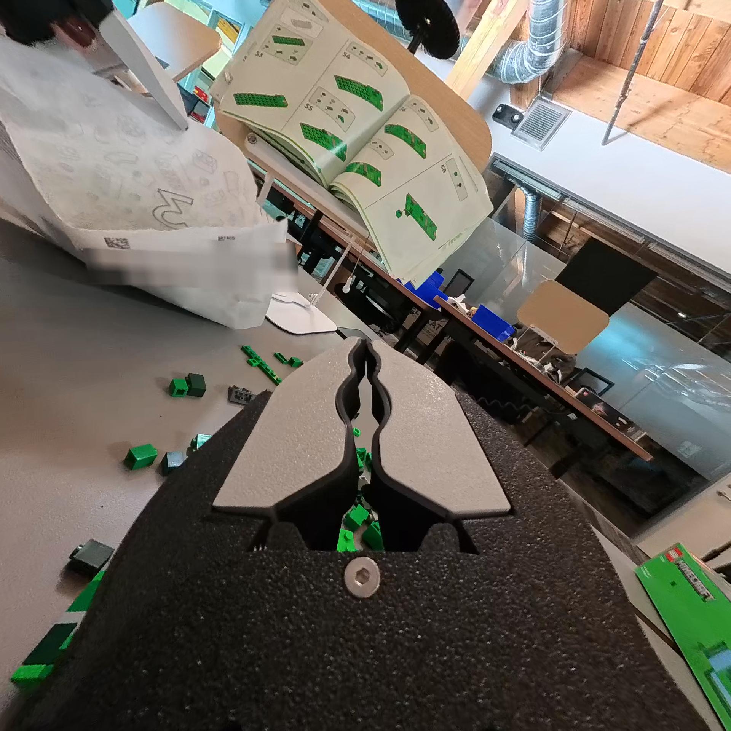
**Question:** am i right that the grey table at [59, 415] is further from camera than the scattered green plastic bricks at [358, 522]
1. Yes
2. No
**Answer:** 2

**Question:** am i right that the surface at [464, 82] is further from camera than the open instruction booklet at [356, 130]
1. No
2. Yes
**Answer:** 2

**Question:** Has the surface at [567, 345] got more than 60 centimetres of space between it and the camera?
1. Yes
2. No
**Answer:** 1

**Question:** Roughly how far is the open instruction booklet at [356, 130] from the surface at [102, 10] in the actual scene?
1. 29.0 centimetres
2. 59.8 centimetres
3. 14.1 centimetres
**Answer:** 1

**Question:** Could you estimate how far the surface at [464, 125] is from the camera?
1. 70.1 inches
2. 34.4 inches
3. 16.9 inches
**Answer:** 3

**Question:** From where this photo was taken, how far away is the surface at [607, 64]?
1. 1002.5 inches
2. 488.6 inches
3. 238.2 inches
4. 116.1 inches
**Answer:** 4

